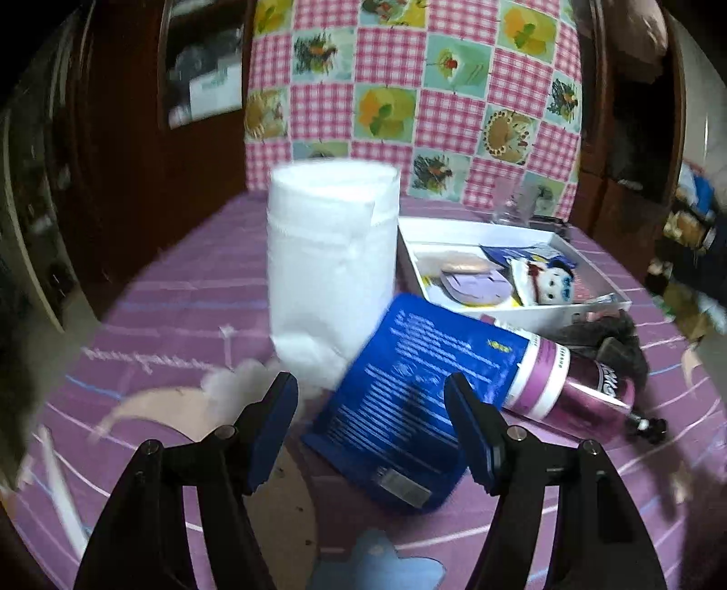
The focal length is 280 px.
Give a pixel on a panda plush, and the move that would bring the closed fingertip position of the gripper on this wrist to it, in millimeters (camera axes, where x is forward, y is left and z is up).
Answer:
(551, 283), offset (113, -188, 57)

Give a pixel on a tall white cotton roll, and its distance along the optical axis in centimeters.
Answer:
[329,268], 15.0 centimeters

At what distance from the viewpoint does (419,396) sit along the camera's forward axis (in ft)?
0.508

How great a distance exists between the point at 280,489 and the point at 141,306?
286mm

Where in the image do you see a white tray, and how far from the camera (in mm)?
[454, 226], 365 mm

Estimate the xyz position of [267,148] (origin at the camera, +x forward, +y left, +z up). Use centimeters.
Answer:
(49.0, 21.5, 32.8)

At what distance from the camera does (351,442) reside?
0.154 m

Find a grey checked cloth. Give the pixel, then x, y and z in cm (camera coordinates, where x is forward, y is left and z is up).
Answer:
(609, 336), at (15.2, -18.1, -2.4)

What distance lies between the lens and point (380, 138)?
0.474 meters

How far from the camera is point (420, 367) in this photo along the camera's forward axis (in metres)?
0.163

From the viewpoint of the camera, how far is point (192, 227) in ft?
2.042

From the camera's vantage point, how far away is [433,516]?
0.122 meters

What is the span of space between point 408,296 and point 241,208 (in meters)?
0.492

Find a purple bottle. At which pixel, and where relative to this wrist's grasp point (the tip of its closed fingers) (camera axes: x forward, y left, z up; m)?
[567,386], offset (0.005, -0.123, -0.016)

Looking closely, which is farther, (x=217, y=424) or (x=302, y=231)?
(x=217, y=424)

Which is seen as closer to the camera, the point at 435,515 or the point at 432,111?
the point at 435,515

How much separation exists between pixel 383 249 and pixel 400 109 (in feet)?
1.412

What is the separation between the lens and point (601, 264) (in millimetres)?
382

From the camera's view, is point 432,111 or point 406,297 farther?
point 432,111

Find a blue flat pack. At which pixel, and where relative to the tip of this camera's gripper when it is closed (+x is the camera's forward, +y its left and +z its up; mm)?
[409, 400], offset (25, -23, -21)

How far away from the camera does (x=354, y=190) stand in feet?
0.416

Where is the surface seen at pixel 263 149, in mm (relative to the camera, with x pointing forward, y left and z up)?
(493, 225, 326)

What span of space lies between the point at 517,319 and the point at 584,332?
0.062 m
